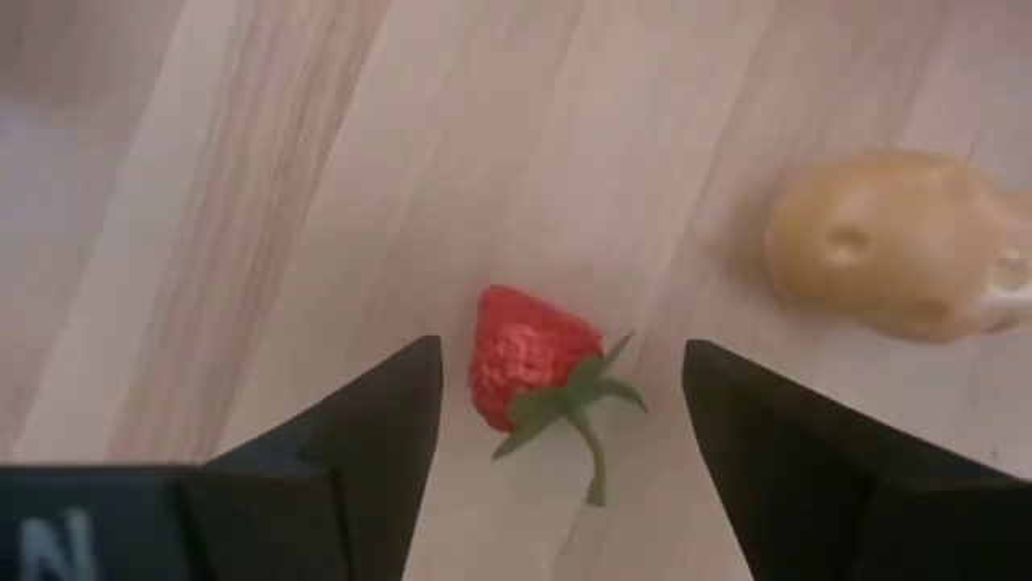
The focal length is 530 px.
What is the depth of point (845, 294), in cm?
11.8
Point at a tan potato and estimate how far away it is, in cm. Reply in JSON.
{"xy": [895, 242], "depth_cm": 11.0}
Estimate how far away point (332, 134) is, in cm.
13.2
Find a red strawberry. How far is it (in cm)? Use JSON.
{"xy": [520, 359], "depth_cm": 11.3}
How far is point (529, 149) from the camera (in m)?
0.14
